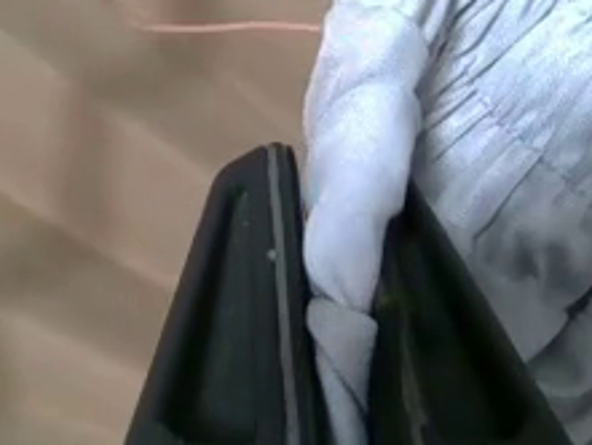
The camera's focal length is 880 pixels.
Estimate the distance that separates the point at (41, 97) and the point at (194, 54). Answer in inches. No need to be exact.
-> 6 in.
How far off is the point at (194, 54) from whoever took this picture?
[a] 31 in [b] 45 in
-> [a] 31 in
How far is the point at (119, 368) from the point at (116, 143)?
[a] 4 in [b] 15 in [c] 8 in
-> [c] 8 in
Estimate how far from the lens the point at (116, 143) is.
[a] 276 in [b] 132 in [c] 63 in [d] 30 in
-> [d] 30 in
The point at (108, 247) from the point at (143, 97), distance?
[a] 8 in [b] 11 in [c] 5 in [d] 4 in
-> [c] 5 in
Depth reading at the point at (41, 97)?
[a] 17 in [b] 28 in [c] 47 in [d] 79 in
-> [b] 28 in
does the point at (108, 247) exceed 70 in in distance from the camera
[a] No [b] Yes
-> [a] No
